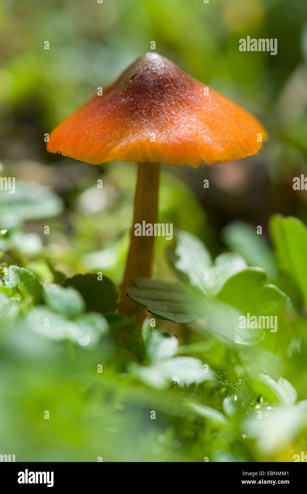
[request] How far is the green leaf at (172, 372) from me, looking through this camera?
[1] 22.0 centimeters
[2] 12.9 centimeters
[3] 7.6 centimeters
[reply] [3]
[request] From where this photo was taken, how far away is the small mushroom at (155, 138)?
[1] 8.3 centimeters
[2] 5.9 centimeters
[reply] [1]
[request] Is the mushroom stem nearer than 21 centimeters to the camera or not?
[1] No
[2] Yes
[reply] [2]
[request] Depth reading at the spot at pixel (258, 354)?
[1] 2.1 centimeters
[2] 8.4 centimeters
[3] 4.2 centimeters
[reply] [2]
